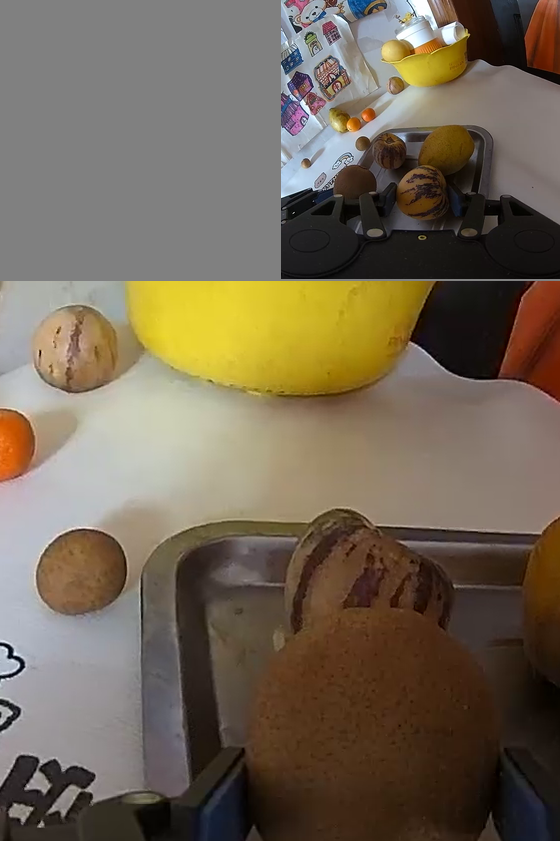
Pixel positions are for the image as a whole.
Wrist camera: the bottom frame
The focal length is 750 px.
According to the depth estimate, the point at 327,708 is 13.0 cm from the camera.
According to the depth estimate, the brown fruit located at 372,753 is 12.5 cm from the camera.
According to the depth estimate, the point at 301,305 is 34.6 cm from the camera.
